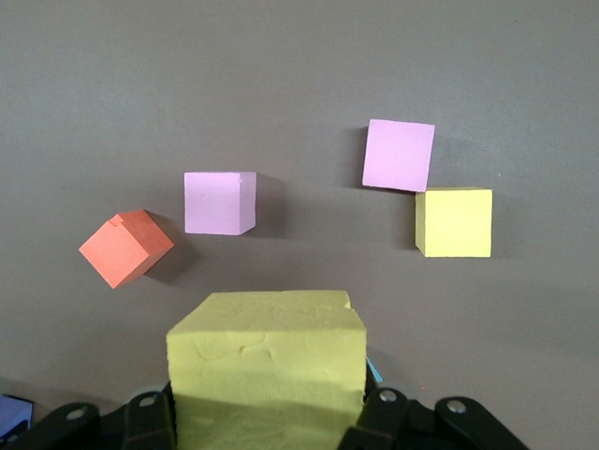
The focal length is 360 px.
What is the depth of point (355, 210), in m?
0.41
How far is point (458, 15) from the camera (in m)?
0.36
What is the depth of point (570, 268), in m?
0.38
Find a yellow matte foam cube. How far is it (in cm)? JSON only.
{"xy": [267, 366], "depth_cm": 11.1}
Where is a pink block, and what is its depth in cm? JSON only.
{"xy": [398, 145], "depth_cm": 33.3}
